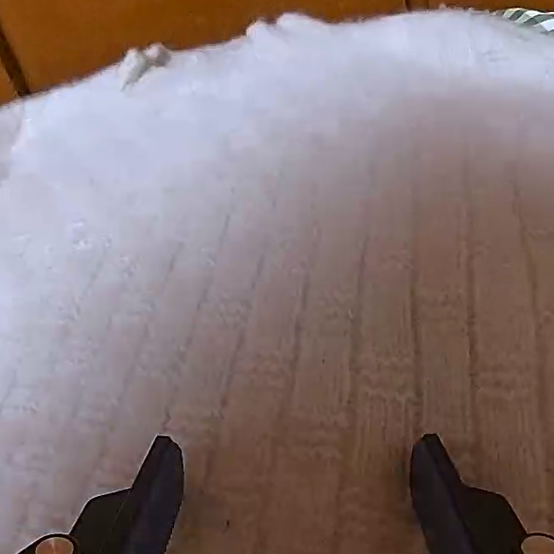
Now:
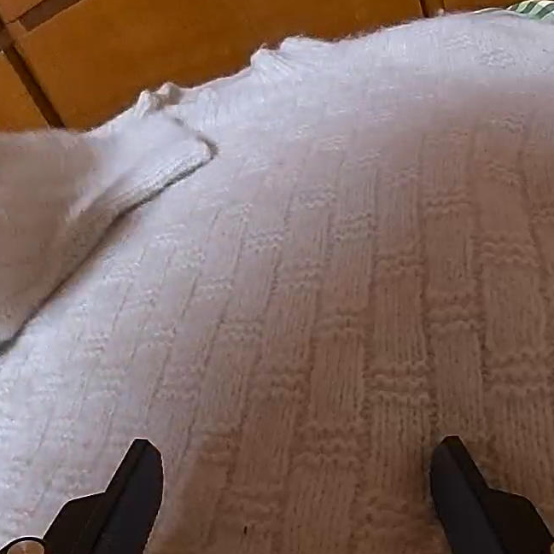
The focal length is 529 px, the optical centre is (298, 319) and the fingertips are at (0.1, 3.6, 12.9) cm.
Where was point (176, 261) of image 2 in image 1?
[156, 232]
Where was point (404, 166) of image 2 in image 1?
[398, 159]
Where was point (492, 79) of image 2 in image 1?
[489, 81]
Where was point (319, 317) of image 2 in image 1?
[306, 306]
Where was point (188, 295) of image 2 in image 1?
[168, 269]
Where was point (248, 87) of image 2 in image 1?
[240, 59]
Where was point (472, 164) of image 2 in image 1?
[466, 165]
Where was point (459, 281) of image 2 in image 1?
[450, 281]
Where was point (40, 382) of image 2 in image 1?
[3, 349]
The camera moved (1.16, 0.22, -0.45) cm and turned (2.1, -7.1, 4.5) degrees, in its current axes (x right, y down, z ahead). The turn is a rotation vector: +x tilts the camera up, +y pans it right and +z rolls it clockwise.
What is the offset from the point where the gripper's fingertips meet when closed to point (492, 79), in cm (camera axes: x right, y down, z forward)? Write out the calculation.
Match in image 1: (489, 81)
Lens distortion: too large to triangulate
Depth by eye ≈ 20.3 cm
Right of the camera ≈ 8.5 cm
Down from the camera ≈ -10.5 cm
From the fingertips = (right, down, depth) - fingertips = (8.5, -10.5, 20.3) - (0.1, 3.6, 12.9) = (8.4, -14.1, 7.4) cm
Between the fingers? no
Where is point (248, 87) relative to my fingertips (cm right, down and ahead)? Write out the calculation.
Match in image 1: (240, 59)
Lens distortion: too large to triangulate
Depth by eye ≈ 29.0 cm
Right of the camera ≈ -3.0 cm
Down from the camera ≈ -13.7 cm
From the fingertips = (right, down, depth) - fingertips = (-3.0, -13.7, 29.0) - (0.1, 3.6, 12.9) = (-3.1, -17.3, 16.1) cm
Between the fingers? no
